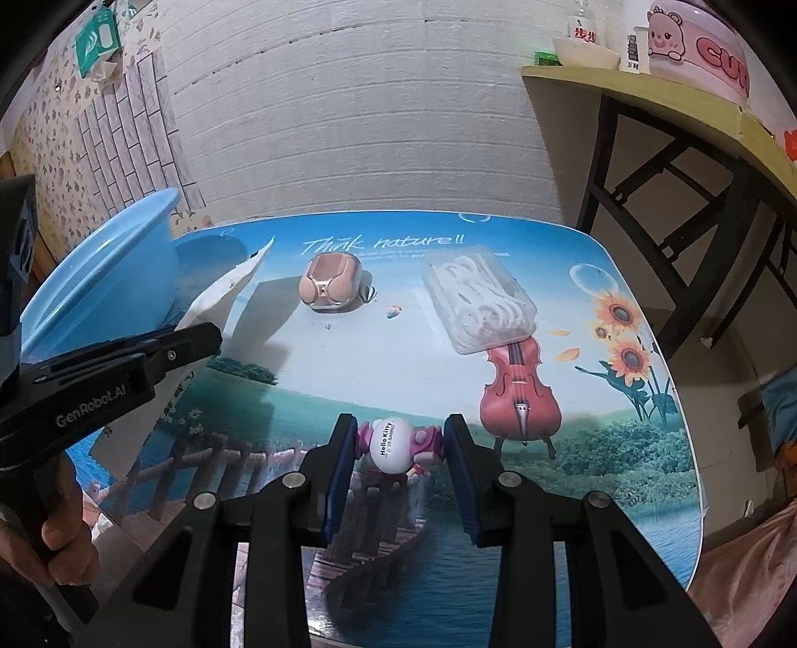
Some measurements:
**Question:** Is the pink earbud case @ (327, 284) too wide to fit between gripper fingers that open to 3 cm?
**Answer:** yes

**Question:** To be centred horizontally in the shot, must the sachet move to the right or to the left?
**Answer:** right

